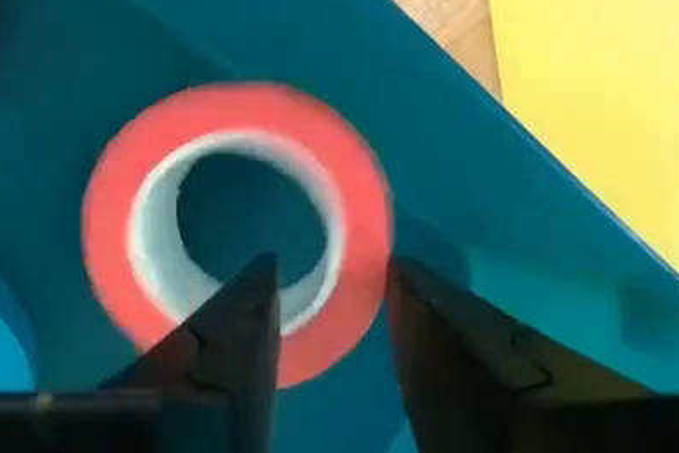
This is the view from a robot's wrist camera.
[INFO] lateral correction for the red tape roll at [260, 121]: left
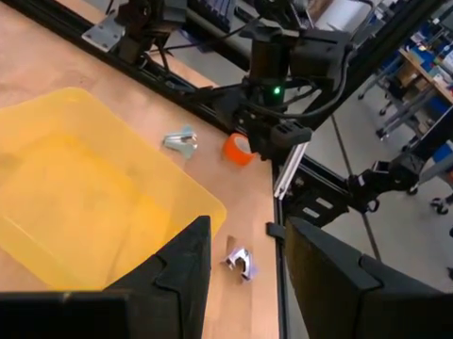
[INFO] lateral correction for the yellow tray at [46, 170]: left
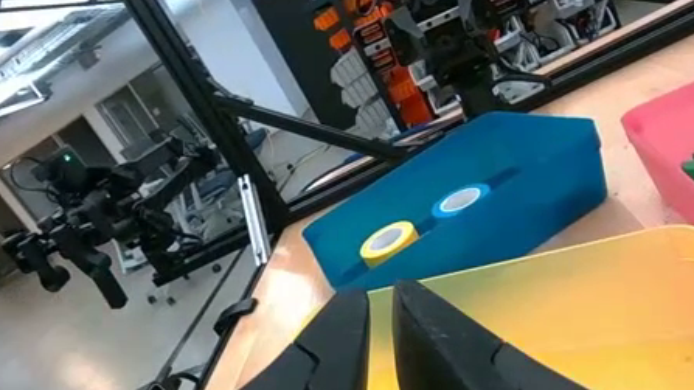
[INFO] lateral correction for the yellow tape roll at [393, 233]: right
